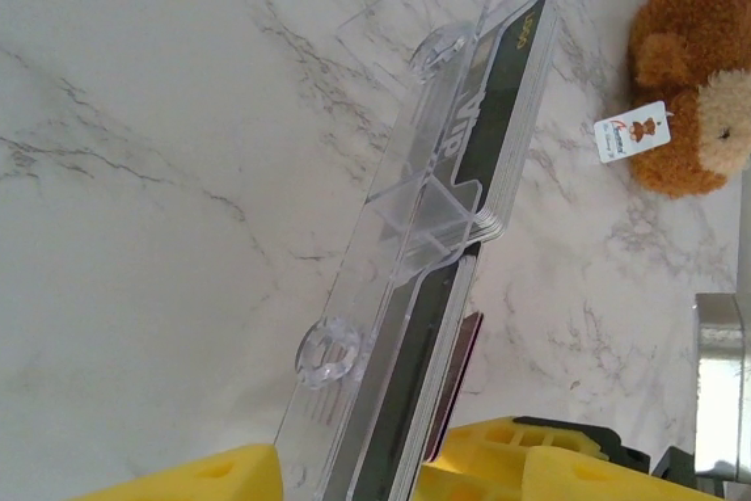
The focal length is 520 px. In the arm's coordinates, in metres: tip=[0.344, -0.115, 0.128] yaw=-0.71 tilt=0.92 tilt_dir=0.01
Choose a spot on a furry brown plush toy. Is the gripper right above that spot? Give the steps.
Furry brown plush toy: at (695, 49)
Going straight down, the gripper lands at: (168, 403)
Offset right in the picture ≈ 0.357 m
Offset up in the picture ≈ 0.246 m
Picture right, in the arm's axes = (cos(yaw), sin(yaw)) = (cos(-0.71), sin(-0.71)) = (0.758, -0.652)
Picture up, in the arm's axes = (-sin(yaw), cos(yaw)) = (0.652, 0.758)
Move = offset right × picture right + offset up × picture up = 0.357 × (0.758, -0.652) + 0.246 × (0.652, 0.758) = (0.431, -0.046) m
Goal = tip + move = (0.344, -0.115) + (0.431, -0.046) = (0.775, -0.161) m
Length of the move = √(0.431² + (-0.046)²) = 0.433 m
Lined up (within 0.02 m)? 0.433 ≥ 0.02, so no
